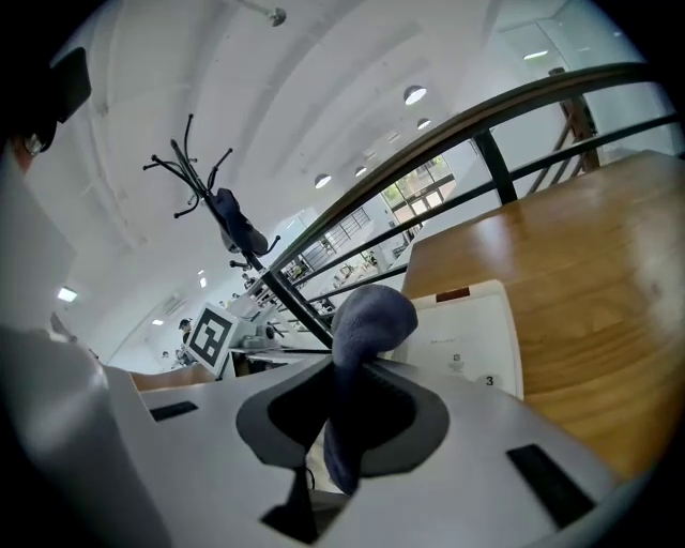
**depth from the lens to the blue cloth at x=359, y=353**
9.9 cm

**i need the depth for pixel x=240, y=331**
16.1 cm

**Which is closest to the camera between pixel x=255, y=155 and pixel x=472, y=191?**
pixel x=472, y=191

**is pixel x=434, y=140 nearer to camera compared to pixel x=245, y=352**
no

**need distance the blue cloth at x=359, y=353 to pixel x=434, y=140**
60.5 cm

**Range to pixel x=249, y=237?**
55.0 cm

